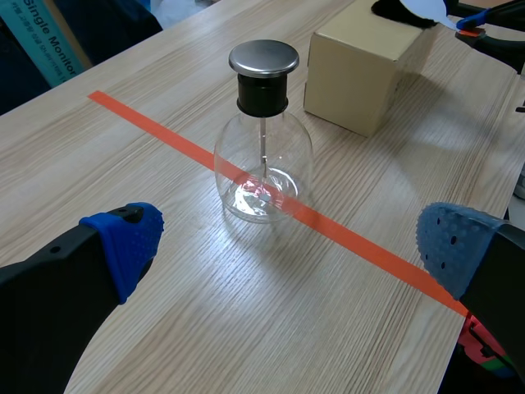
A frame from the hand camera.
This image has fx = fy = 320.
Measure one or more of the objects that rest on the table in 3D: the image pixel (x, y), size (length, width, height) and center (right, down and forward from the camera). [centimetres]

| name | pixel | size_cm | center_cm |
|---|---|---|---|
| clear glass bottle | [264, 158] | [7.9, 6.2, 15.4] | [0.1, -3.8, 27.5] |

